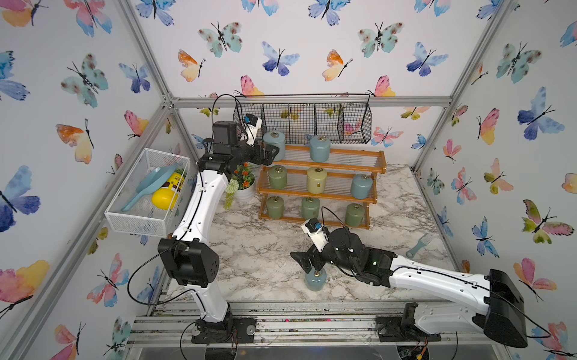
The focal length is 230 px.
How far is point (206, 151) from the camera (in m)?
0.609
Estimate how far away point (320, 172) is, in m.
0.882
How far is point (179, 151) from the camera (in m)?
1.078
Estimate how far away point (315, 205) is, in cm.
95.9
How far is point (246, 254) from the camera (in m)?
0.930
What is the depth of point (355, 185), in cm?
87.6
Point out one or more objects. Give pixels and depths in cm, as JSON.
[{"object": "yellow canister", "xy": [316, 176], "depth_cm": 88.1}, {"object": "teal dustpan scoop", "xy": [154, 181], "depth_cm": 68.6}, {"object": "yellow bottle", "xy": [165, 198], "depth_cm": 70.9}]
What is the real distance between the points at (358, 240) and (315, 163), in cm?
38.9
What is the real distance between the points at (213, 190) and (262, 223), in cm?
51.7
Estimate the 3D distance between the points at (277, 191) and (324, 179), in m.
0.197
